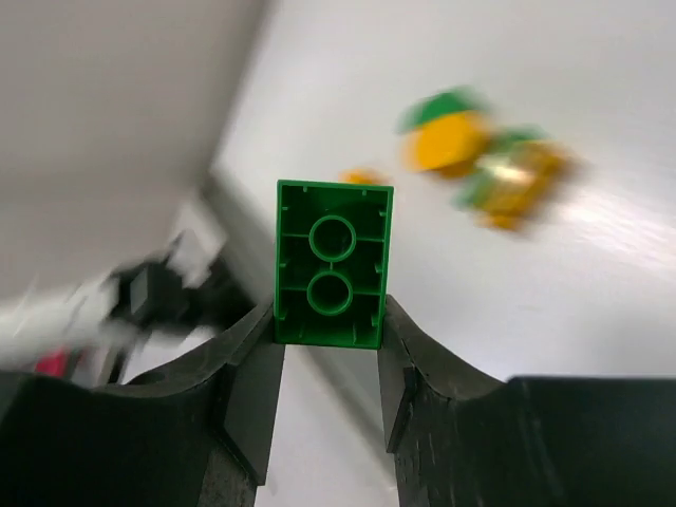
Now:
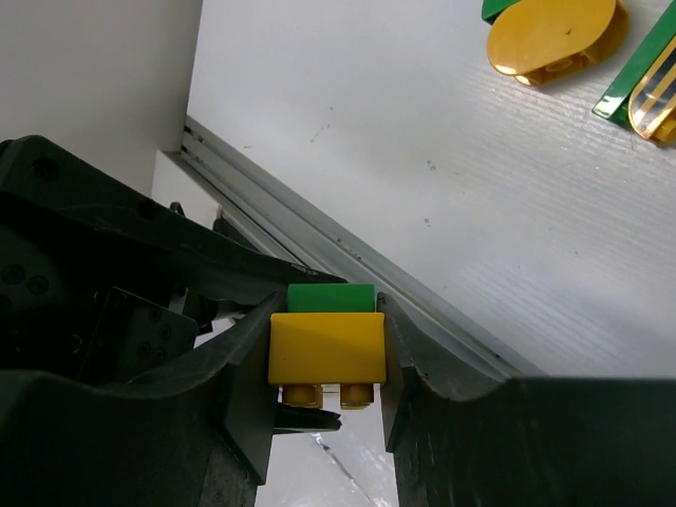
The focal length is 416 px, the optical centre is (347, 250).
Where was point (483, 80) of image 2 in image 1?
[411, 168]
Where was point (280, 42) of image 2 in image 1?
[289, 119]
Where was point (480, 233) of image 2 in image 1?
[395, 281]
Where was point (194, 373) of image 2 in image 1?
on the gripper
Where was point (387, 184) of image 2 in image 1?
hidden
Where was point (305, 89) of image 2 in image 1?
[300, 156]
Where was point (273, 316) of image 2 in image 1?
on the gripper
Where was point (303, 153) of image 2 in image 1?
hidden
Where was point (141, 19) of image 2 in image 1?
[194, 86]
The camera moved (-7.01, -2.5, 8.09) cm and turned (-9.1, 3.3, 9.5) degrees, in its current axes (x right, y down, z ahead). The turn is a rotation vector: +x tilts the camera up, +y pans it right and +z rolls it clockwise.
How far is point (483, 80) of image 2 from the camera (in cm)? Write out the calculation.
In image 1: (411, 168)
Lens distortion: small
Without the rotation = (411, 168) rotated by (9.1, -3.3, -9.5) degrees = (369, 90)
Shift in x = 369 - 483 = -114 px
Pixels from centre = 369 - 347 = 22 px
Depth = (focal length * move right - pixels from centre * move ahead) / shift = (416 * (-7.01) - 22 * 8.09) / (-114) = (-2916.16 - 177.98) / (-114) = -3094.14 / (-114) = 27.1 cm
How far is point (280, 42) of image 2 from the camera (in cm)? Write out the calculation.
In image 1: (289, 119)
Lens distortion: small
Without the rotation = (289, 119) rotated by (9.1, -3.3, -9.5) degrees = (232, 55)
Shift in x = 232 - 280 = -48 px
Pixels from centre = 232 - 347 = -115 px
Depth = (focal length * move right - pixels from centre * move ahead) / shift = (416 * (-7.01) - (-115) * 8.09) / (-48) = (-2916.16 - (-930.35)) / (-48) = -1985.81 / (-48) = 41.4 cm
